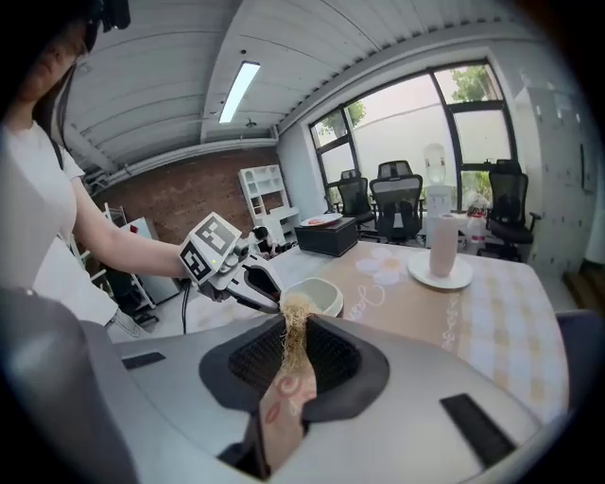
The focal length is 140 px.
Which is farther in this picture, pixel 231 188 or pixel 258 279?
pixel 231 188

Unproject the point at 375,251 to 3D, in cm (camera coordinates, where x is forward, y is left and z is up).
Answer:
(41.3, -24.1, -2.2)

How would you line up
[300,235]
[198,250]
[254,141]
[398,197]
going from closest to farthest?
1. [198,250]
2. [300,235]
3. [398,197]
4. [254,141]

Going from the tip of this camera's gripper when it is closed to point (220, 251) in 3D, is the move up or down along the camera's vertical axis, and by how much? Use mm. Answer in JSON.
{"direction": "up", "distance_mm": 43}

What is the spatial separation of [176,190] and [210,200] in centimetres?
75.5

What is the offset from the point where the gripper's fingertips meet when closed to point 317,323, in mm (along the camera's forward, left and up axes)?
(-18, -20, 0)

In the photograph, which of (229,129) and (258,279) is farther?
(229,129)

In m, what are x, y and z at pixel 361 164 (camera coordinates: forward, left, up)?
(2.362, -1.192, 1.516)

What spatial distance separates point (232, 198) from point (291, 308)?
342.5cm

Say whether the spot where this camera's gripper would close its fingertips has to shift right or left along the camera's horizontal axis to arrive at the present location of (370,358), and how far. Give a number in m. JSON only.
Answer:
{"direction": "right", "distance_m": 0.037}

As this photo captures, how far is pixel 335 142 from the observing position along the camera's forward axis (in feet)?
8.218

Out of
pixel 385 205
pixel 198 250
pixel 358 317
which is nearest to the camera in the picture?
pixel 198 250

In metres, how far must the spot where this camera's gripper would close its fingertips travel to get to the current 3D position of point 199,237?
0.155

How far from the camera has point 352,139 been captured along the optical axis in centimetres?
220.0

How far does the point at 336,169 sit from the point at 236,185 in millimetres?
2253

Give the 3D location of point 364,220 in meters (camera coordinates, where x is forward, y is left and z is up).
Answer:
(1.999, -0.982, 0.362)

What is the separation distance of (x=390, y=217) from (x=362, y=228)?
0.898 meters

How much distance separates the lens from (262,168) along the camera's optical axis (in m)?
3.123

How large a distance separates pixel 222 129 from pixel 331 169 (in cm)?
247.3

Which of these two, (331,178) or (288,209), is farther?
(288,209)

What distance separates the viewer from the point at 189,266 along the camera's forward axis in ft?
0.607

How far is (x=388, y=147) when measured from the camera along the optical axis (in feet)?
6.142

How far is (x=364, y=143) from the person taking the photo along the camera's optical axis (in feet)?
6.978

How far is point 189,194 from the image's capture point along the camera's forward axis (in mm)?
2448

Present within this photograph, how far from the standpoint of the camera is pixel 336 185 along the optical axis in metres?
2.948

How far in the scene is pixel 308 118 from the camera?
2.402 meters

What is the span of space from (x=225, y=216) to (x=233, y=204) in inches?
13.41
